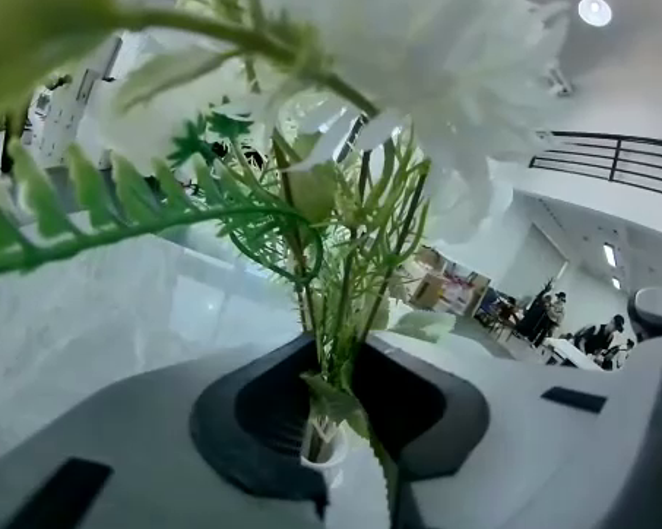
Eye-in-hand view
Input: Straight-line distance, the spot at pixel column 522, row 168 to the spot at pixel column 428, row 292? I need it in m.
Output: 3.17
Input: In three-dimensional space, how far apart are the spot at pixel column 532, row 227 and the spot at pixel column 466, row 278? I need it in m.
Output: 2.38
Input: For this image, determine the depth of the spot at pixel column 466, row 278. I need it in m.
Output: 3.65
